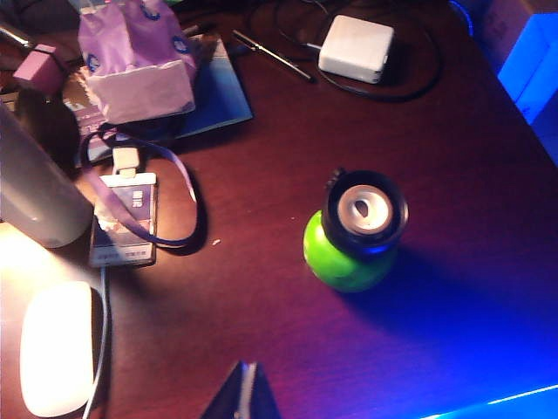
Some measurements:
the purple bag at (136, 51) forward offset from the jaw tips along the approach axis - 0.359 m
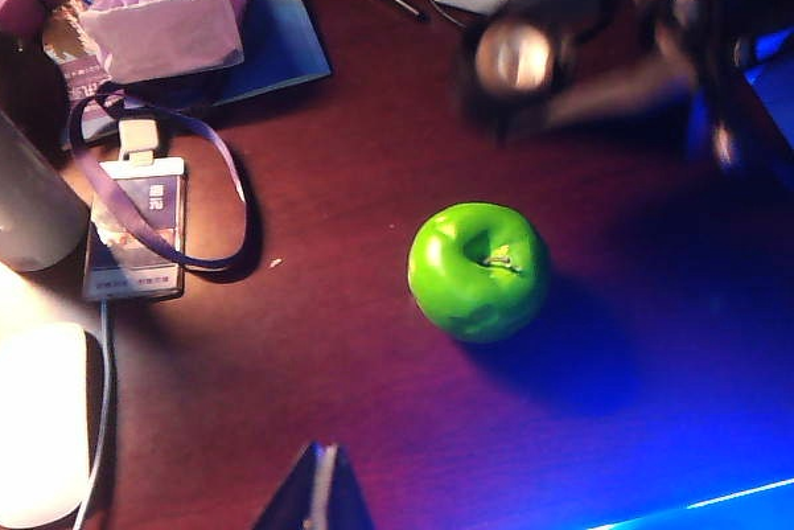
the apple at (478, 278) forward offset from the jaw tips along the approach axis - 0.191 m
